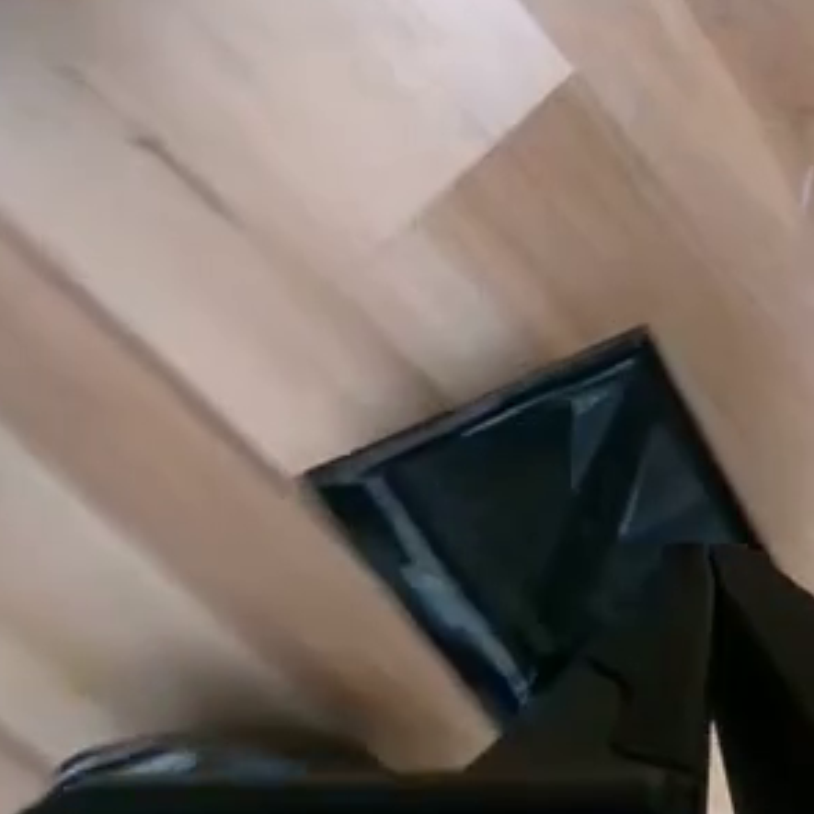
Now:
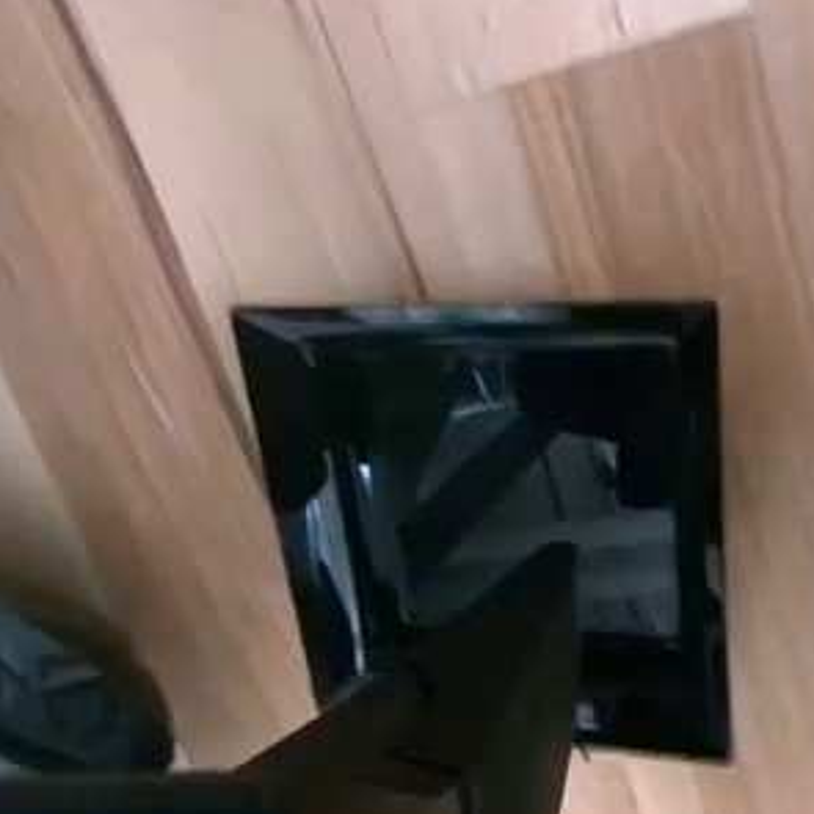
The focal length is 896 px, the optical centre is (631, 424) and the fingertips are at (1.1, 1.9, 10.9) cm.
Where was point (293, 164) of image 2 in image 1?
[304, 345]
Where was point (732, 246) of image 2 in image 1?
[651, 263]
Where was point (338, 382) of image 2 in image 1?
[406, 493]
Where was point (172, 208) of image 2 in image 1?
[234, 412]
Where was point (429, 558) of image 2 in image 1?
[558, 599]
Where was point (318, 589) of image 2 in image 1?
[470, 653]
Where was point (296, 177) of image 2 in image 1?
[309, 355]
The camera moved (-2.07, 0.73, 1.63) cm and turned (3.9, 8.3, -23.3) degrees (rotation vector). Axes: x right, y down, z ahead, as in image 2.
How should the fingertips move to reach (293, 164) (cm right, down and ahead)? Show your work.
Match in image 1: (304, 345)
Lens distortion: small
Without the rotation = (304, 345) rotated by (-3.9, -8.3, 23.3) degrees = (205, 245)
Shift in x = 205 - 293 = -88 px
Pixels from centre = 205 - 631 = -426 px
Depth = (focal length * move right - pixels from centre * move ahead) / shift = (896 * (-2.07) - (-426) * 1.63) / (-88) = (-1854.72 - (-694.38)) / (-88) = -1160.34 / (-88) = 13.2 cm
Right of the camera = (x - centre x) * depth / focal length = (293 - 631) * 13.2 / 896 = -5.0 cm
Down from the camera = (y - centre y) * depth / focal length = (164 - 424) * 13.2 / 896 = -3.8 cm
Offset = (right, down, depth) - fingertips = (-5.0, -3.8, 13.2) - (1.1, 1.9, 10.9) = (-6.1, -5.7, 2.3) cm
If I closed now, would that point be between the fingertips? no
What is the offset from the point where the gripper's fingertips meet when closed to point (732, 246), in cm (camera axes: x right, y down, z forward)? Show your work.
Match in image 1: (651, 263)
Lens distortion: small
Without the rotation = (651, 263) rotated by (-3.9, -8.3, 23.3) degrees = (574, 318)
Shift in x = 574 - 732 = -158 px
Pixels from centre = 574 - 631 = -57 px
Depth = (focal length * move right - pixels from centre * move ahead) / shift = (896 * (-2.07) - (-57) * 1.63) / (-158) = (-1854.72 - (-92.91)) / (-158) = -1761.81 / (-158) = 11.2 cm
Right of the camera = (x - centre x) * depth / focal length = (732 - 631) * 11.2 / 896 = 1.3 cm
Down from the camera = (y - centre y) * depth / focal length = (246 - 424) * 11.2 / 896 = -2.2 cm
Offset = (right, down, depth) - fingertips = (1.3, -2.2, 11.2) - (1.1, 1.9, 10.9) = (0.2, -4.1, 0.3) cm
If I closed now, would that point be between the fingertips? no
